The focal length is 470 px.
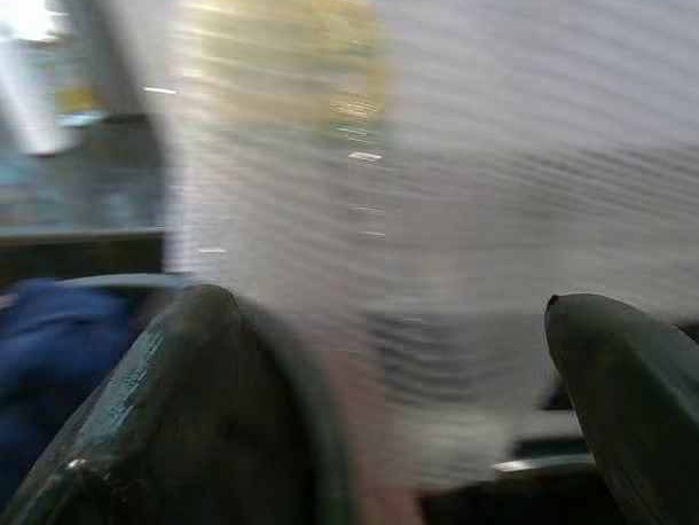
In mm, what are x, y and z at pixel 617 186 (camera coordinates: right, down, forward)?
(113, -32, 195)

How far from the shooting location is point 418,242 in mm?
206

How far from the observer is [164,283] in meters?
0.241

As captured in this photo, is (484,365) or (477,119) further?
(484,365)

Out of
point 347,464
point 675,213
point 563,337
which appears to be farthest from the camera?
point 675,213

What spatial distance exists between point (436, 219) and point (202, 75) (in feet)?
0.364

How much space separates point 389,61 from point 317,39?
0.026 meters

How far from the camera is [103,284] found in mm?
250

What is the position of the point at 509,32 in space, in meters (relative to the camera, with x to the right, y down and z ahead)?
(0.056, -0.081, 0.162)

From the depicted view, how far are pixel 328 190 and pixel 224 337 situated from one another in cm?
11.7

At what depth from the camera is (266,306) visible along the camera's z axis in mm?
227

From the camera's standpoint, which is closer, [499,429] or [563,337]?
[563,337]

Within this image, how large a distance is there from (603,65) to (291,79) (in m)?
0.113

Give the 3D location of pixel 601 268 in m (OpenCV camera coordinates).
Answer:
(0.121, 0.003, 0.223)

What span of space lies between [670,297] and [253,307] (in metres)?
0.211

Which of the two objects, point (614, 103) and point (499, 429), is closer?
point (614, 103)

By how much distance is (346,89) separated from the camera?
6.84 inches

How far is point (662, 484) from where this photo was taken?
0.211 ft

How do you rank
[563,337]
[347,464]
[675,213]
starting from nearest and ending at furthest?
1. [563,337]
2. [347,464]
3. [675,213]

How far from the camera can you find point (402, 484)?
245mm

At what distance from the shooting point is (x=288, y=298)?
0.717ft

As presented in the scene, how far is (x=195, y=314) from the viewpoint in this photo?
0.081 meters

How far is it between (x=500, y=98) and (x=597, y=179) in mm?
57
